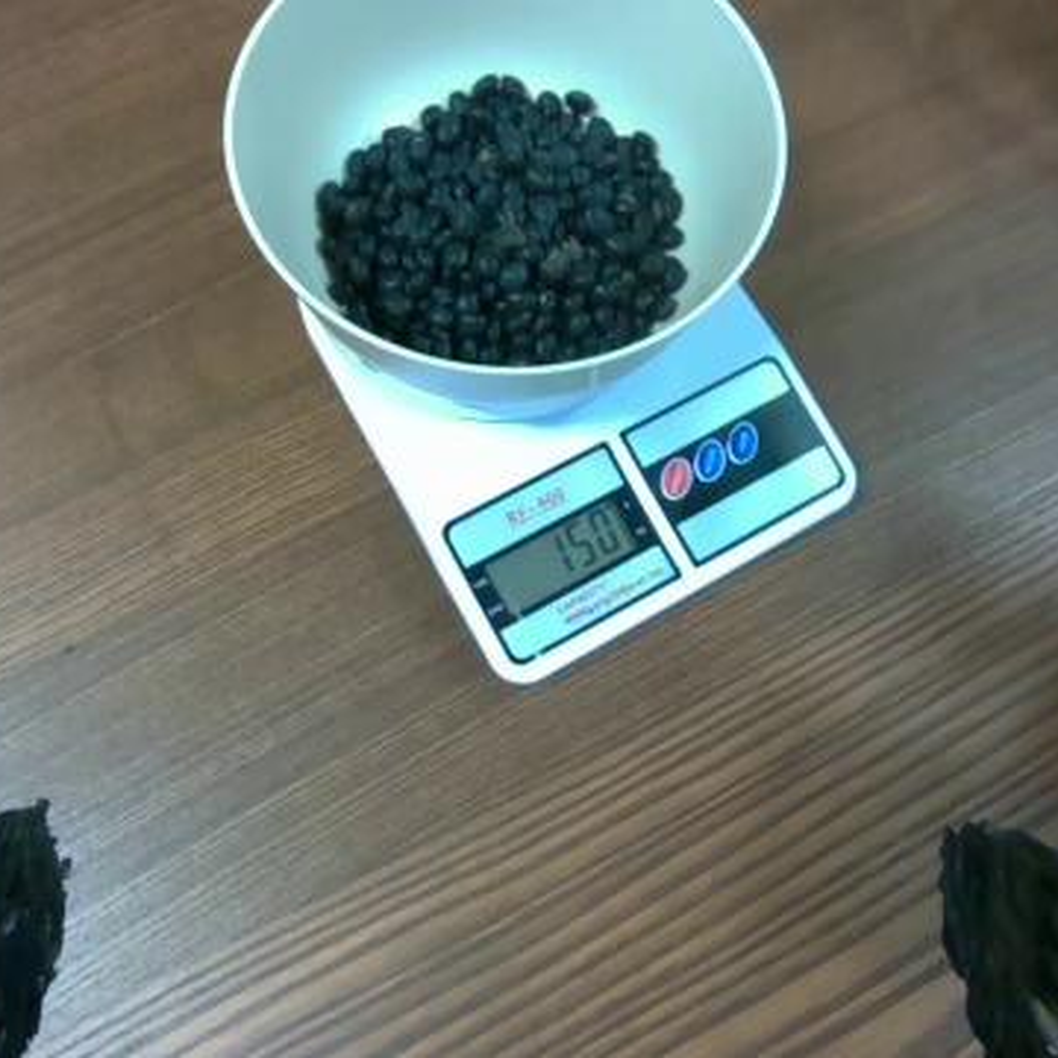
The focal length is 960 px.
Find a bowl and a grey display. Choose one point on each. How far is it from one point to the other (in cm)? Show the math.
Bowl: at (351, 63), depth: about 32.2 cm
Grey display: at (586, 545), depth: about 33.4 cm
Gap in the image plane: about 18.2 cm
Depth gap = 33.4 - 32.2 = 1.2 cm
Straight-line distance = sqrt(gap in the image plane^2 + depth gap^2) = sqrt(18.2^2 + 1.2^2) = 18.2 cm
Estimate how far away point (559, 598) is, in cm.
33.0
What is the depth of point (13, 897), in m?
0.087
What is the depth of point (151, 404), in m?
0.360
